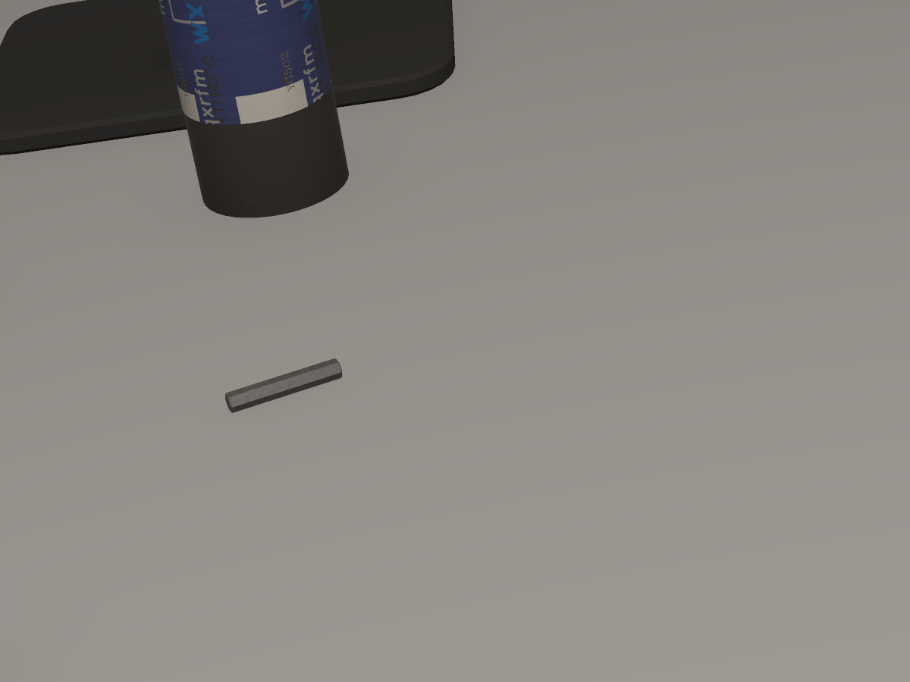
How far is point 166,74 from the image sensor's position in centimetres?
99.1

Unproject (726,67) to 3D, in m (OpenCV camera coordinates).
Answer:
(0.115, -0.116, 0.929)

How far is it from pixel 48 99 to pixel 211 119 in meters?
0.16

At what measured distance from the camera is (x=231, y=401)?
727mm

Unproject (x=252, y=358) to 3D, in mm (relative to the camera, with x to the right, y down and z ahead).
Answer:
(-70, 6, 761)

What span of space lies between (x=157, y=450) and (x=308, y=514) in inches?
2.85

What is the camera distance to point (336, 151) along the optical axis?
0.87 metres

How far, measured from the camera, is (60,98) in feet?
3.23

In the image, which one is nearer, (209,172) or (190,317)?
(190,317)

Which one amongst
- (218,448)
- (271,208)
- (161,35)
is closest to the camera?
(218,448)

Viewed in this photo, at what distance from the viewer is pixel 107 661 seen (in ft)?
2.02

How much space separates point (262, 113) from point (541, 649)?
1.048 feet

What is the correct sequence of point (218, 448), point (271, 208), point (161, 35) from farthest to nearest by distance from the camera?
1. point (161, 35)
2. point (271, 208)
3. point (218, 448)

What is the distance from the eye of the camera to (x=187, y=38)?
0.83m

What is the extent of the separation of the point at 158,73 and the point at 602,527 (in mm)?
434

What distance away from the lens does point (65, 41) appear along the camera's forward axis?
105.1 cm

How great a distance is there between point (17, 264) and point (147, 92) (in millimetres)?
145

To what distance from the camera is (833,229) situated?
0.78 metres

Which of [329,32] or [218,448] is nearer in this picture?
[218,448]

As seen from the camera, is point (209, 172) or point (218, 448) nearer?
point (218, 448)

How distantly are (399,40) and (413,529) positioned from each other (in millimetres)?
385

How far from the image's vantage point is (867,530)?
617 mm

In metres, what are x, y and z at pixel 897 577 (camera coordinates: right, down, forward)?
(0.120, 0.064, 0.596)
